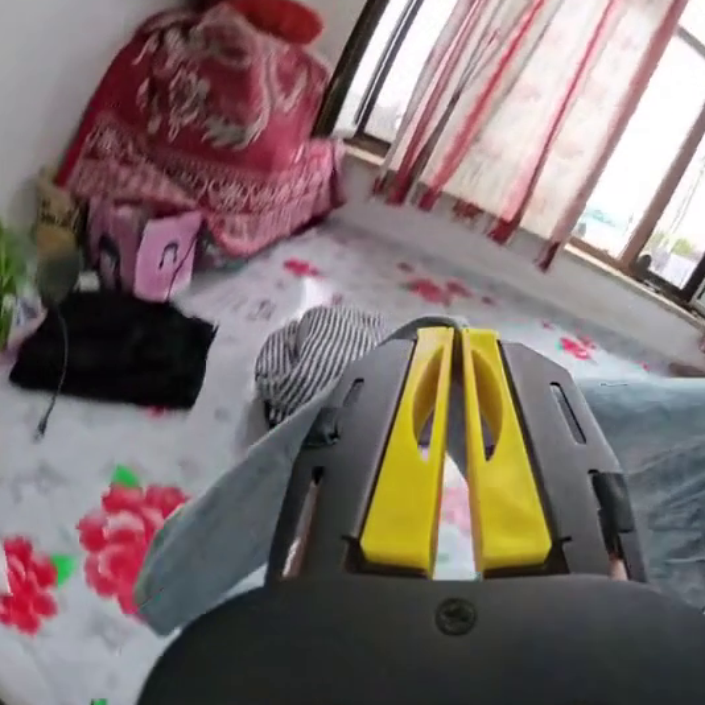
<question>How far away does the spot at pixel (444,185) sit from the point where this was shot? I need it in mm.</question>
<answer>1566 mm.</answer>
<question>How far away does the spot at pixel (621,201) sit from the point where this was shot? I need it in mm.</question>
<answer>1595 mm.</answer>
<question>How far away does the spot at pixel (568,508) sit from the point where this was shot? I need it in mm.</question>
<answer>60 mm.</answer>
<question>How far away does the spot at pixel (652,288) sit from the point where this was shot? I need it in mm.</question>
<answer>1709 mm.</answer>
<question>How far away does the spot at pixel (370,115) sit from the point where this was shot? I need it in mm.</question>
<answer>1747 mm.</answer>
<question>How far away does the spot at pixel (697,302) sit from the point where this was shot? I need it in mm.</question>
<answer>1650 mm.</answer>
